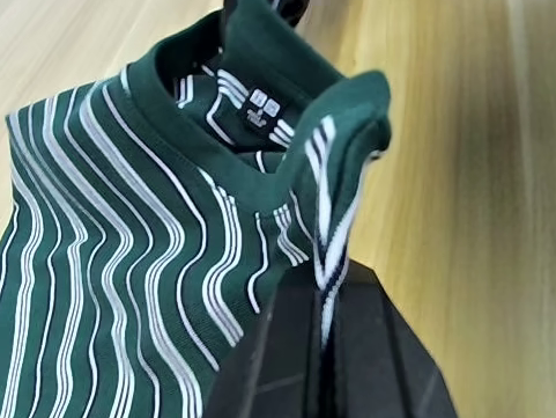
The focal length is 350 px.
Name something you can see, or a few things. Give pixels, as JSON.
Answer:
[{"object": "collar", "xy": [332, 108]}]

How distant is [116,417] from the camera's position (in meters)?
0.136

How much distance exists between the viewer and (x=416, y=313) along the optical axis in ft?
0.411

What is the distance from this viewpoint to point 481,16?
19.1cm

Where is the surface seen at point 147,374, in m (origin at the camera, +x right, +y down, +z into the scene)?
(-0.048, 0.061, 0.131)

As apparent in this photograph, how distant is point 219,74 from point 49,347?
0.472 ft

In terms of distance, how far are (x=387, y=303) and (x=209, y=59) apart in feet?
0.541

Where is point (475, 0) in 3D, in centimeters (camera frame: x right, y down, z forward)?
(11.4, -12.0, 20.0)

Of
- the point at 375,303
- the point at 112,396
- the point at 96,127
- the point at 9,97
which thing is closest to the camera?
the point at 375,303

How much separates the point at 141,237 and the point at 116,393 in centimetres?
6.4

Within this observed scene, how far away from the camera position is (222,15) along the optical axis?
17.6 cm

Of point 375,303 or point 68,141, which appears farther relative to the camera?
point 68,141

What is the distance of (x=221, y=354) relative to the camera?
0.120 m

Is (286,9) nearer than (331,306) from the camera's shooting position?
No

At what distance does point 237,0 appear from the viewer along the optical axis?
6.44 inches

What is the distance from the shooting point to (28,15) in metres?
0.469

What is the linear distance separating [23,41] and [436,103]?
0.460m

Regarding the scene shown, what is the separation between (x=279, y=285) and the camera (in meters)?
0.072
